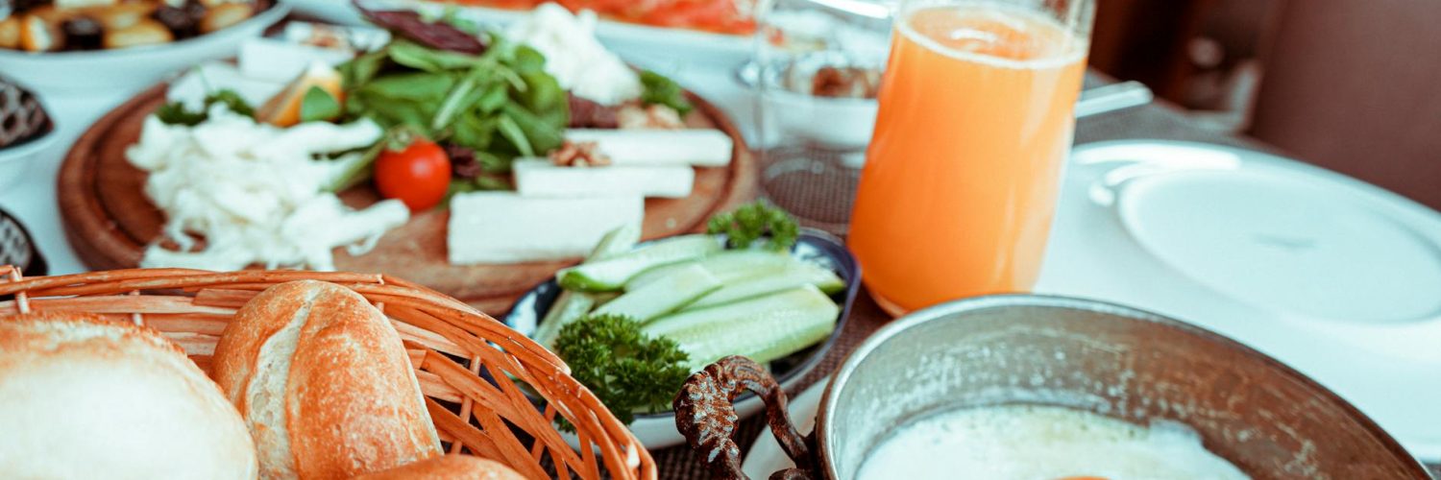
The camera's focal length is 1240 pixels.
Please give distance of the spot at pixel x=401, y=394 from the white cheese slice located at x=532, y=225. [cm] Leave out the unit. 19.4
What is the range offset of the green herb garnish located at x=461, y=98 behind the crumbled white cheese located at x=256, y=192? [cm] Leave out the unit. 8.3
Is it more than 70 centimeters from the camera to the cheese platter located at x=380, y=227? no
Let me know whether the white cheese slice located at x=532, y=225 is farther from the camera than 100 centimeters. no
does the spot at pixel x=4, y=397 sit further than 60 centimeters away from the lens no
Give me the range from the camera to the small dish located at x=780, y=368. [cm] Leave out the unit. 41.6
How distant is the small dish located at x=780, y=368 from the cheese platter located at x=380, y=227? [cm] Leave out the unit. 19.4
